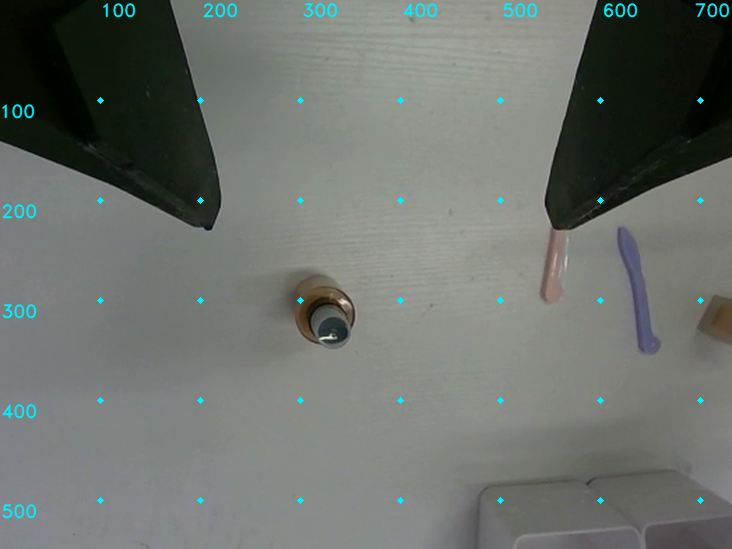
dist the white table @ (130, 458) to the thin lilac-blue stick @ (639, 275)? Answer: 39.6 centimetres.
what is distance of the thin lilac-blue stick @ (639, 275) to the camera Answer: 41.8 centimetres.
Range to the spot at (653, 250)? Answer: 42.0 centimetres.
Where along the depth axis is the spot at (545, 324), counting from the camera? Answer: 41.3 centimetres.
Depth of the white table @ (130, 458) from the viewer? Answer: 37.7 centimetres.
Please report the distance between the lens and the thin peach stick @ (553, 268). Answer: 40.8 centimetres.
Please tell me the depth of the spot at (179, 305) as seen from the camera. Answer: 37.0 centimetres.
